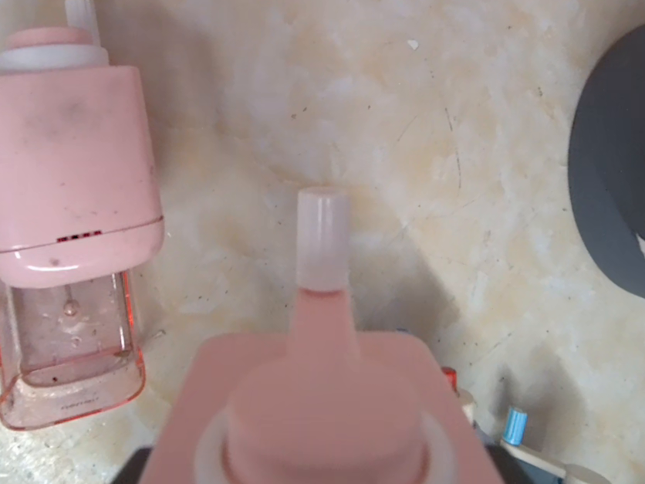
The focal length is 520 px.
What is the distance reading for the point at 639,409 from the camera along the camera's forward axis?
42.1cm

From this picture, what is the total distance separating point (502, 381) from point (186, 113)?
0.854 feet

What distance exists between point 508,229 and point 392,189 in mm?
91

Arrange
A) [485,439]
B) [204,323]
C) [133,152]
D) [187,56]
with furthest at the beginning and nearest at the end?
[485,439] > [204,323] > [187,56] > [133,152]

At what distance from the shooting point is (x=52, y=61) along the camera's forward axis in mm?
161

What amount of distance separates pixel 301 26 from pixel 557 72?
0.182 metres

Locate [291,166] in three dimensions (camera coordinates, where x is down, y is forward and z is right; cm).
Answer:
(-3.9, 27.6, -1.7)

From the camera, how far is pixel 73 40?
166 millimetres

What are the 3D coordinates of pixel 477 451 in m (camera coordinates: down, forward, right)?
(0.030, 0.086, 0.024)

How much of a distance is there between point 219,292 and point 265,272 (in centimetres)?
2.6

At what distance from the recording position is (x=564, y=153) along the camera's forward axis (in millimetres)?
351

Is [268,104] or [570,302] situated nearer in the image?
[268,104]

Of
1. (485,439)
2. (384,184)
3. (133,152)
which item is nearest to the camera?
(133,152)

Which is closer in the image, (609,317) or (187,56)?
(187,56)

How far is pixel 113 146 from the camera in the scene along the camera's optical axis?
0.168m

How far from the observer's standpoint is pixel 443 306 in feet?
1.085

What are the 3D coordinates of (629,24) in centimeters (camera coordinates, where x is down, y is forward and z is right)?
(-14.5, 35.8, 21.7)

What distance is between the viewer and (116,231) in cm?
17.3

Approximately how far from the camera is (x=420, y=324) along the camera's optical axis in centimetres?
32.6

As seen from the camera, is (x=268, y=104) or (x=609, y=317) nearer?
(x=268, y=104)

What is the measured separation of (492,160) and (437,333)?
0.107 meters

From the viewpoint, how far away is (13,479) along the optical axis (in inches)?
9.81

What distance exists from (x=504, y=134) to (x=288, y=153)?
0.480 feet
